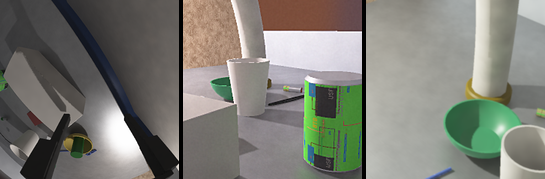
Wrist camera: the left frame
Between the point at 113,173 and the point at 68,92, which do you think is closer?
the point at 68,92

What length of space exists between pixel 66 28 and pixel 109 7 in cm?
21.0

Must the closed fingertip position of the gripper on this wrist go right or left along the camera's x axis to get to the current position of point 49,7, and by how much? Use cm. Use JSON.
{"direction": "left", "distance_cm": 13.5}

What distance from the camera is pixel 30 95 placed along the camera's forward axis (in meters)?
0.156

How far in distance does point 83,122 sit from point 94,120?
0.112 ft

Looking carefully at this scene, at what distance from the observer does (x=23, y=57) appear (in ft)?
0.451

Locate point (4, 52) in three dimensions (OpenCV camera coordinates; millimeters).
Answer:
(-305, -131, 214)

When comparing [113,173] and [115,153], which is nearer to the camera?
[115,153]

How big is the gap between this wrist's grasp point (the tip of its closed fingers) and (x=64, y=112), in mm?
60

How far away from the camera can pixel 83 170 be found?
34.4 cm

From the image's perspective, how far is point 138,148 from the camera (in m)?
0.294

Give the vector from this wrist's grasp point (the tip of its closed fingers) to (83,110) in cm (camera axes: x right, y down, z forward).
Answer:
(-2.6, -0.8, 2.1)

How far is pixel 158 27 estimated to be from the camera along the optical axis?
133 mm

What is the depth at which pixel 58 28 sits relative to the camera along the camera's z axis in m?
0.200

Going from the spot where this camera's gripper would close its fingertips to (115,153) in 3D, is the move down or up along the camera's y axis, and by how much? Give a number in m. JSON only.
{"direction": "down", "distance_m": 0.205}

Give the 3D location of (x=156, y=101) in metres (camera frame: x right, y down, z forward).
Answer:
(0.308, 0.055, 0.349)

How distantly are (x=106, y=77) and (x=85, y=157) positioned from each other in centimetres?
84.1

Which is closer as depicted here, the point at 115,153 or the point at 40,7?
the point at 40,7

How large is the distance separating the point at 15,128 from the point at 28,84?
12.27 inches

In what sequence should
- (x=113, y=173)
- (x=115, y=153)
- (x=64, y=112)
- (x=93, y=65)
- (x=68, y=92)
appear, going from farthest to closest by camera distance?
1. (x=113, y=173)
2. (x=115, y=153)
3. (x=93, y=65)
4. (x=68, y=92)
5. (x=64, y=112)

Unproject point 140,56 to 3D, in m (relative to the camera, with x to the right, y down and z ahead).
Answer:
(0.192, -0.125, 0.299)

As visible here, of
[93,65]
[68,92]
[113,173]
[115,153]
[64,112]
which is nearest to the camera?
[64,112]

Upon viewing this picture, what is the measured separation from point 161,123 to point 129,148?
257mm

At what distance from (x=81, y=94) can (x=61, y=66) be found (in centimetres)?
8.8

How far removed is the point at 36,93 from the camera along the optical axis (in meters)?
0.154

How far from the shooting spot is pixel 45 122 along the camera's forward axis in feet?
0.556

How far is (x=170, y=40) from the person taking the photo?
12.3 cm
